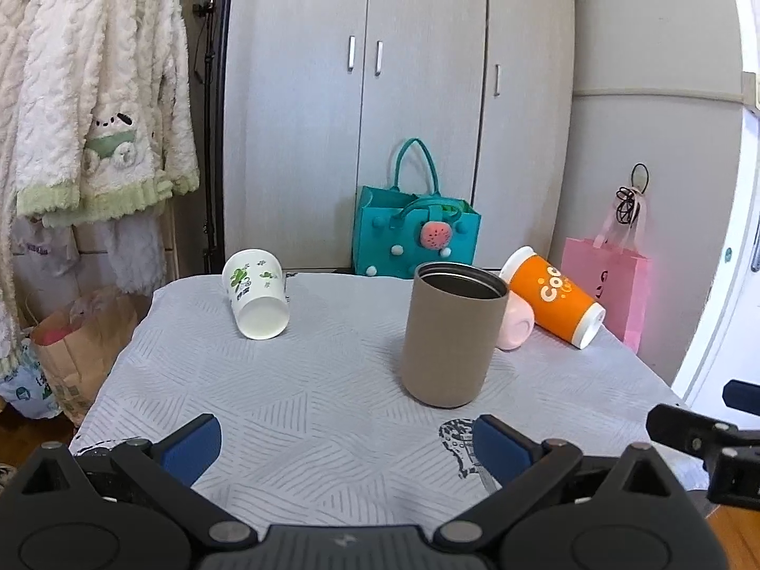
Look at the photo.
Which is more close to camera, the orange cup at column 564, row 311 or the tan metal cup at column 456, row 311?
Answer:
The tan metal cup, I think.
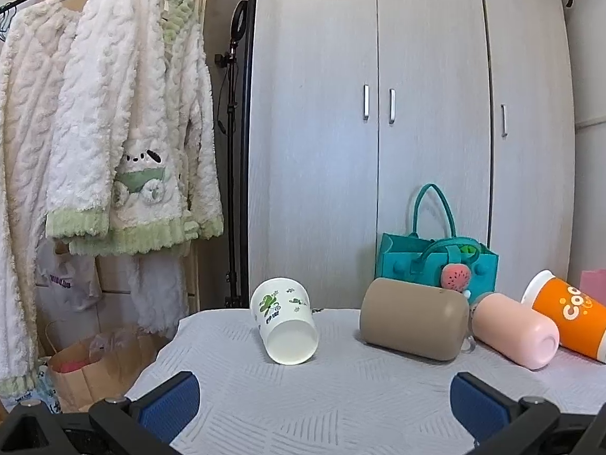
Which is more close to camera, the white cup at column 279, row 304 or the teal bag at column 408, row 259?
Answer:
The white cup, I think.
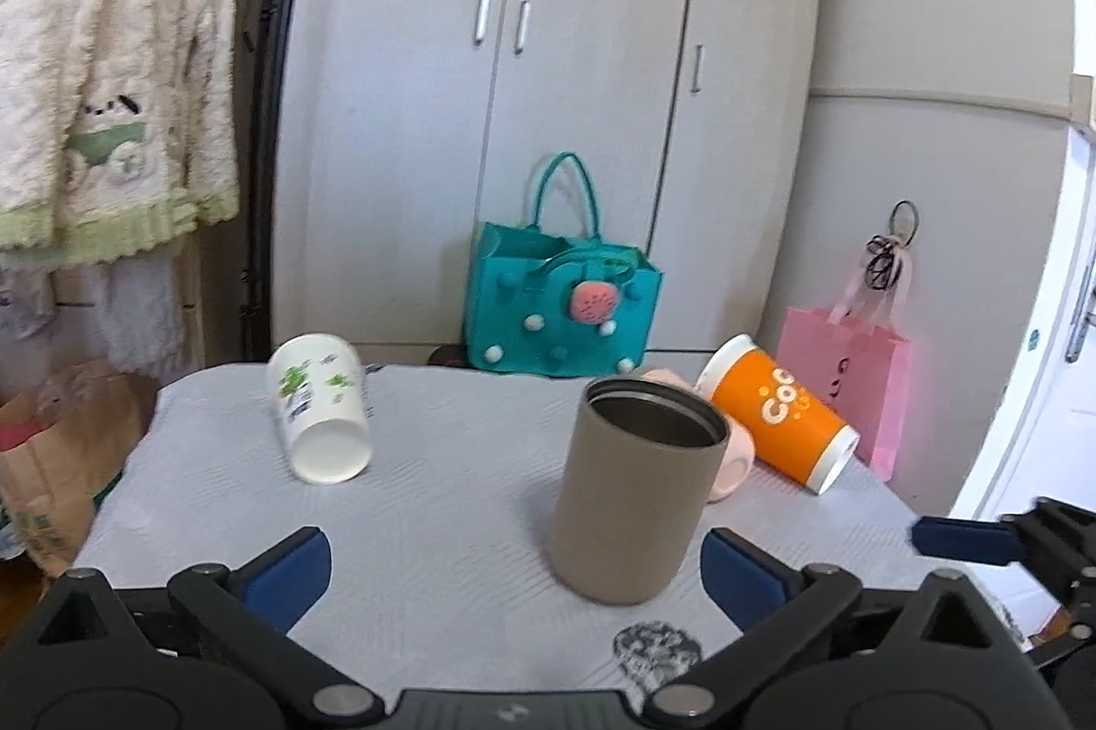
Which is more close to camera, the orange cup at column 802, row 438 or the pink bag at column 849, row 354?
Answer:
The orange cup, I think.
